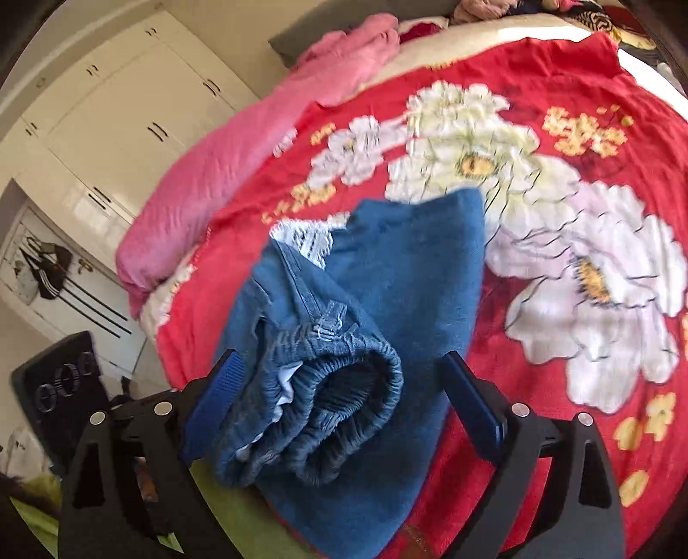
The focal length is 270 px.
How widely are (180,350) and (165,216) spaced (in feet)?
1.304

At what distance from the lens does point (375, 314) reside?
0.149m

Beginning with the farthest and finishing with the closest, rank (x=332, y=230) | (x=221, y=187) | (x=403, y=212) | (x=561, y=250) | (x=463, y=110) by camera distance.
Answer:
(x=221, y=187), (x=463, y=110), (x=332, y=230), (x=403, y=212), (x=561, y=250)

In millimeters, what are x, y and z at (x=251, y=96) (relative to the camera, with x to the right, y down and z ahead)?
(-1010, -2098, 2306)

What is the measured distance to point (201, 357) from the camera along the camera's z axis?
0.283 meters

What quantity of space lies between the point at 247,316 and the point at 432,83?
403 millimetres

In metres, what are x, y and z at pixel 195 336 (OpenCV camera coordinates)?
(-0.201, 0.073, 0.318)

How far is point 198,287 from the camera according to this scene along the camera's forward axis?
1.271 feet

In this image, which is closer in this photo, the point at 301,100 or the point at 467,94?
the point at 467,94

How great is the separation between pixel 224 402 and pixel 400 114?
37.7cm

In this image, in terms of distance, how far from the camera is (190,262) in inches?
20.53

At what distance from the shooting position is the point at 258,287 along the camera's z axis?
184 mm

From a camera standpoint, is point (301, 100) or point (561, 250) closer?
point (561, 250)

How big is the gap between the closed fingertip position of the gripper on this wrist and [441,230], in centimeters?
8.8

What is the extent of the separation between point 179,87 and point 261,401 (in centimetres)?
292.0

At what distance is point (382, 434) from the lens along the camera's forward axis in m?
0.115

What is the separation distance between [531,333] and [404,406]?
74 mm

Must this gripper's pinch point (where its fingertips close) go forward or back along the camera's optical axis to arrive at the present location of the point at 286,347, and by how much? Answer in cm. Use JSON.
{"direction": "back", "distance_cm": 2.3}

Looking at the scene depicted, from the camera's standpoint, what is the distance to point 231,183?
1.918 ft

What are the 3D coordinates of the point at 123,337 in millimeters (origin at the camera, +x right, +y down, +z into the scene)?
(-2260, 572, 1997)

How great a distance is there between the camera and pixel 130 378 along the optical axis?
204.6 cm

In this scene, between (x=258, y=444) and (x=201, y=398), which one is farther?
(x=258, y=444)

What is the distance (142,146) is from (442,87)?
96.24 inches

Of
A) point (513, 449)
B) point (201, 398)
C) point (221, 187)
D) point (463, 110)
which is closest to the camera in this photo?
point (513, 449)

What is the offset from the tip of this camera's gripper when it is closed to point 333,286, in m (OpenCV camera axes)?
(-0.006, -0.034, 0.023)

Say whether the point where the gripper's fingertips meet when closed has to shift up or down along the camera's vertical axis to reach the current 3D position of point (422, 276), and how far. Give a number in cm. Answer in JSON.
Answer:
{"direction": "up", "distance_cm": 4.0}

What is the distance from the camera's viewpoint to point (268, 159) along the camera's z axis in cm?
60.4
